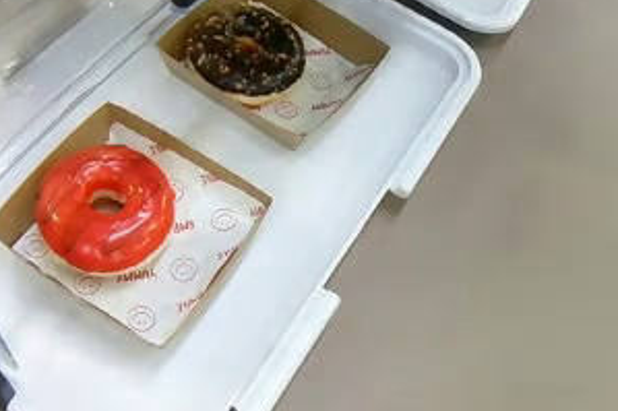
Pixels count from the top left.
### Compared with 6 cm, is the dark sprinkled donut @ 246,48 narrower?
No

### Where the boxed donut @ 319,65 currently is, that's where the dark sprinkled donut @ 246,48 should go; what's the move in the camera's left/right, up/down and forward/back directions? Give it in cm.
Right 5.2 cm / down 0.7 cm / forward 3.9 cm

